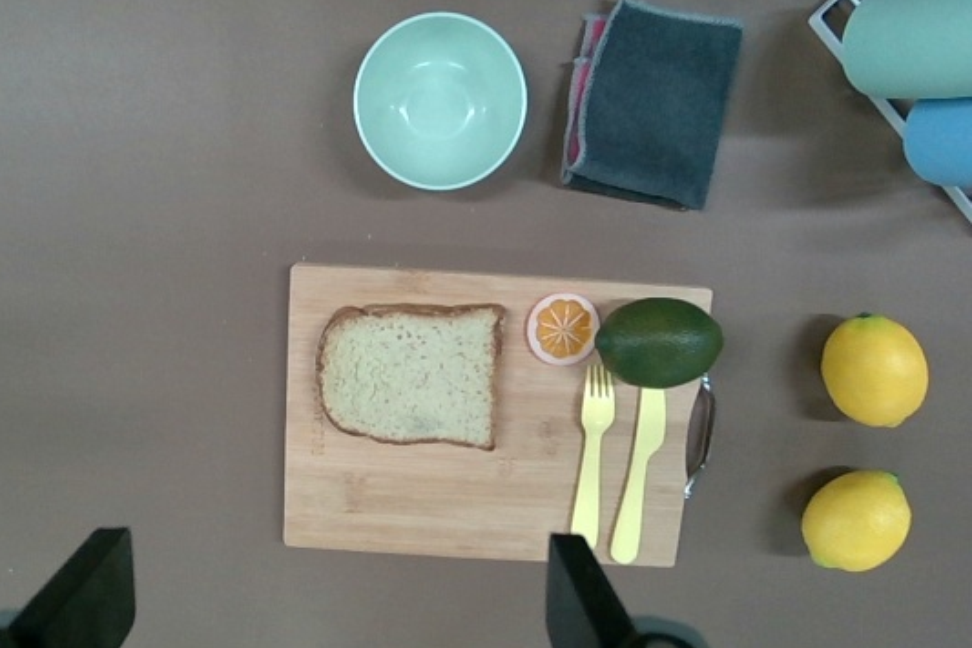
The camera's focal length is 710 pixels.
From the blue bowl seen at (438, 99), the jaws are off to the left as seen in the photo.
Seen from the camera, the offset of the cutting board seen at (361, 495) from the blue bowl seen at (438, 99) is 6.0 cm to the left, 31.1 cm down and 5.8 cm forward.
